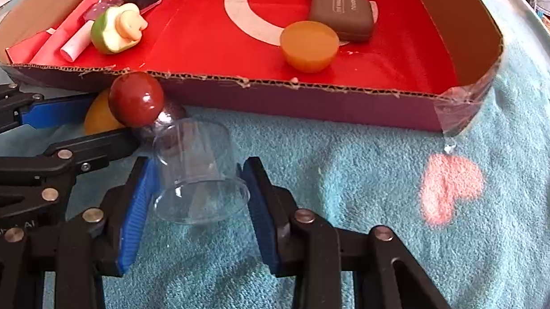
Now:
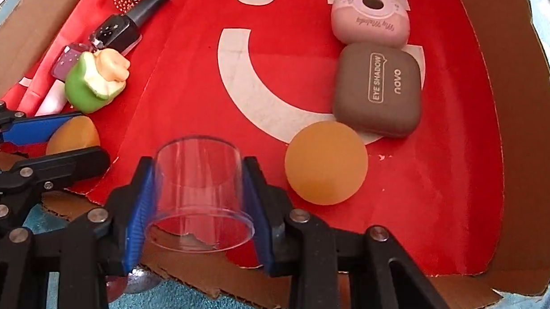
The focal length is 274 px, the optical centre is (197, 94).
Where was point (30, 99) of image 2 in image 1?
[61, 36]
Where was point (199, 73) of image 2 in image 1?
[210, 14]
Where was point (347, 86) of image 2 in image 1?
[318, 7]
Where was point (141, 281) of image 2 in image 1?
[164, 137]
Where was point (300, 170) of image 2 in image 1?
[291, 44]
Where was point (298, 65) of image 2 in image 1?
[283, 8]
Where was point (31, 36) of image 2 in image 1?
out of view
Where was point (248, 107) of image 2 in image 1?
[248, 29]
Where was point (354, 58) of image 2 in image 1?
out of view
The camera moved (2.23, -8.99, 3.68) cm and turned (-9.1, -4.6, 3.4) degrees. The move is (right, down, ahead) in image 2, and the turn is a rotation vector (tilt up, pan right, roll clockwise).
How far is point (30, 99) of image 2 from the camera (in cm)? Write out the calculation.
In image 1: (61, 36)
Lens distortion: too large to triangulate
Depth by eye ≈ 19.7 cm
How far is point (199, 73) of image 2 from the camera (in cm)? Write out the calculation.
In image 1: (210, 14)
Lens distortion: small
Without the rotation = (210, 14) rotated by (9.1, 4.6, -3.4) degrees = (227, -38)
Parallax in y = -38 − 73 = -111 px
Pixels from centre = -38 − 94 = -132 px
Depth = (focal length × move down − pixels from centre × move ahead) / parallax = (274 × (-8.99) − (-132) × 3.68) / (-111) = (-2463.26 − (-485.76)) / (-111) = -1977.5 / (-111) = 17.8 cm
